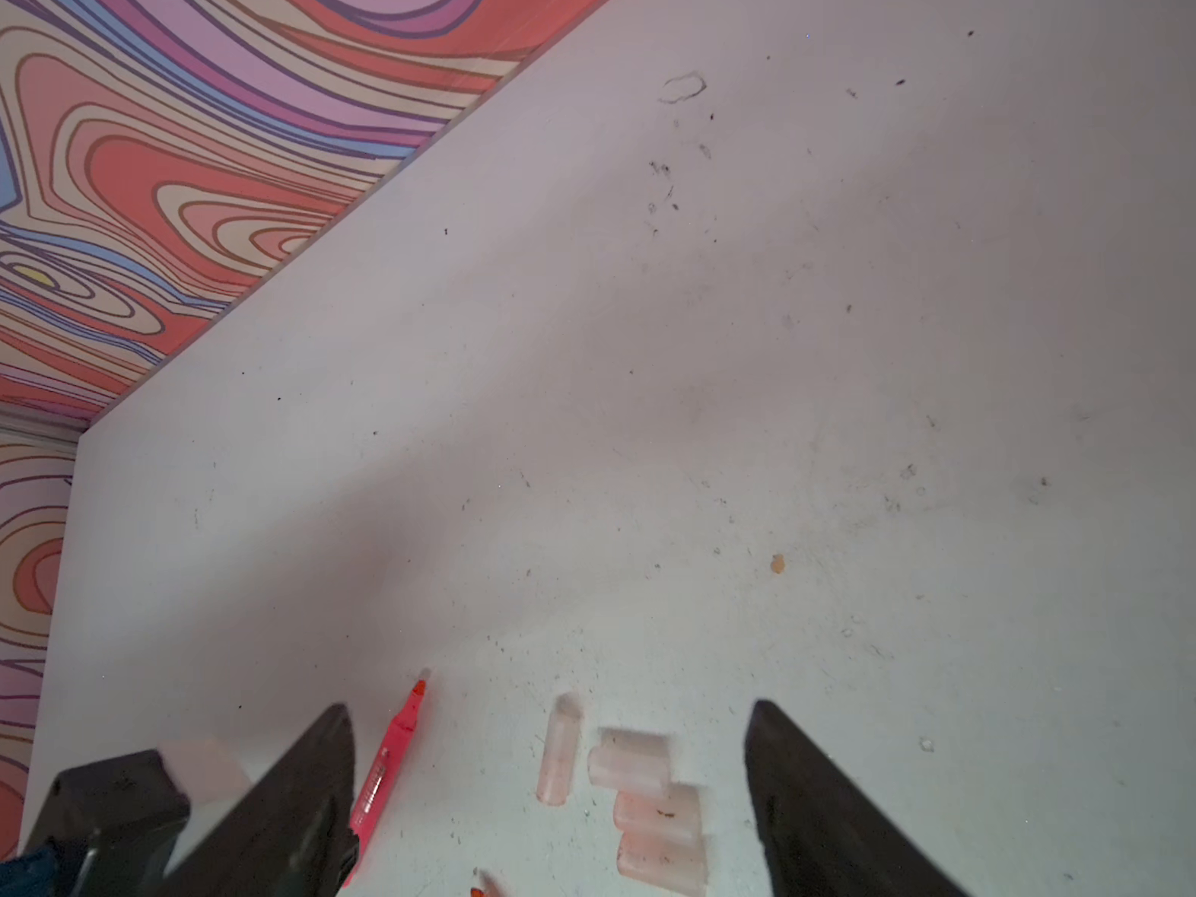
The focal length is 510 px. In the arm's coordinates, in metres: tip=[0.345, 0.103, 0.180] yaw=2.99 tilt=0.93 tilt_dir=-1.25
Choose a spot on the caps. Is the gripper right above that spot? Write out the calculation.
Caps: at (655, 814)
Where the gripper would land: (728, 664)
Gap right in the picture ≈ -0.039 m
Gap up in the picture ≈ -0.060 m
Picture right, in the arm's axes = (cos(yaw), sin(yaw)) = (cos(2.99), sin(2.99)) = (-0.989, 0.151)
Picture up, in the arm's axes = (-sin(yaw), cos(yaw)) = (-0.151, -0.989)
Move = gap right × picture right + gap up × picture up = -0.039 × (-0.989, 0.151) + (-0.060) × (-0.151, -0.989) = (0.048, 0.053) m
New position = tip + move = (0.345, 0.103) + (0.048, 0.053) = (0.393, 0.156) m
Distance to move = √(0.048² + 0.053²) = 0.072 m
Lined up (within 0.02 m)? 0.072 ≥ 0.02, so no
